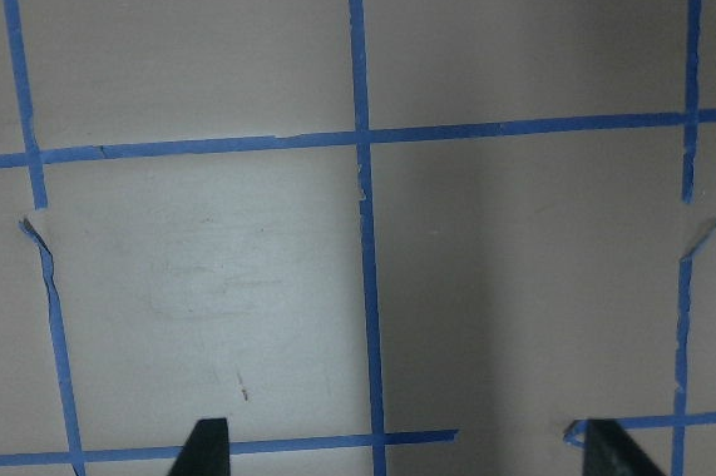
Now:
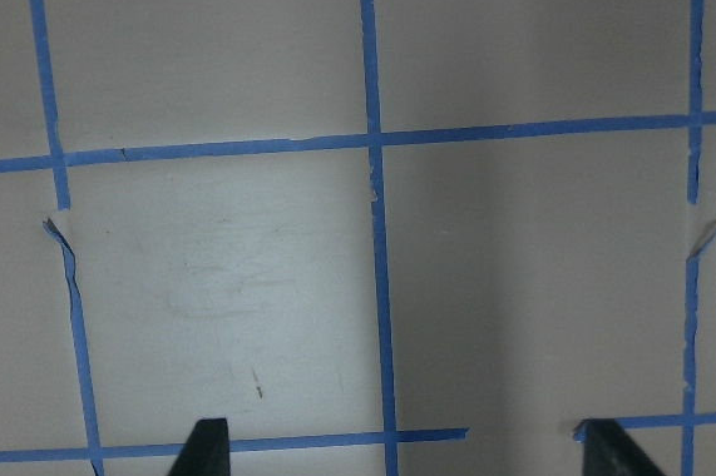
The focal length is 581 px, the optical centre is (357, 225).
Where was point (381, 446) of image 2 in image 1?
[369, 449]
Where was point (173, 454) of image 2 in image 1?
[156, 457]
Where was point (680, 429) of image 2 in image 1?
[671, 429]
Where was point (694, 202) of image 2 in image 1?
[688, 201]
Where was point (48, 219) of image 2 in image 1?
[24, 219]
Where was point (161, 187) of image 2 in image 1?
[141, 185]
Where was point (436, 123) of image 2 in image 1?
[426, 120]
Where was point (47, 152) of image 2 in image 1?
[22, 149]
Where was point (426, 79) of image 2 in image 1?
[416, 75]
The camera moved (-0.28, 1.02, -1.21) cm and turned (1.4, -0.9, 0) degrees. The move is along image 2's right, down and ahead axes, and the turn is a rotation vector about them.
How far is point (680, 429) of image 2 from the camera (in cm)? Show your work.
In image 1: (671, 429)
Lens distortion: small
Without the rotation = (671, 429) rotated by (-1.4, 0.9, 0) degrees = (686, 447)
Parallax in y = 447 − 429 = 18 px
Pixels from centre = 447 − 225 = 222 px
Depth = (focal length × move down − pixels from centre × move ahead) ÷ parallax = (581 × 1.02 − 222 × (-1.21)) ÷ 18 = (592.62 − (-268.62)) ÷ 18 = 861.24 ÷ 18 = 47.8 cm
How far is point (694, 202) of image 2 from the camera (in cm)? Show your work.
In image 1: (688, 201)
Lens distortion: small
Without the rotation = (688, 201) rotated by (-1.4, 0.9, 0) degrees = (700, 215)
Parallax in y = 215 − 202 = 13 px
Pixels from centre = 215 − 225 = -10 px
Depth = (focal length × move down − pixels from centre × move ahead) ÷ parallax = (581 × 1.02 − (-10) × (-1.21)) ÷ 13 = (592.62 − 12.1) ÷ 13 = 580.52 ÷ 13 = 44.7 cm
